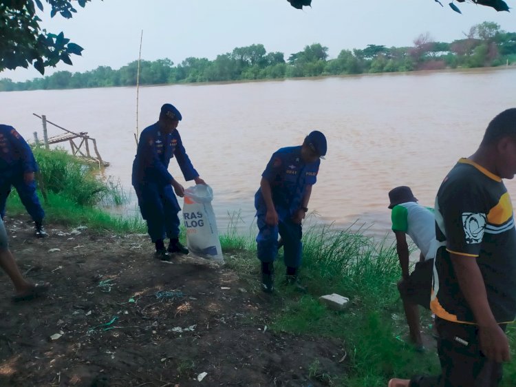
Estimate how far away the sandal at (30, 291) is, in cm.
346.7
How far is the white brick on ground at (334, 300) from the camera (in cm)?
374.2
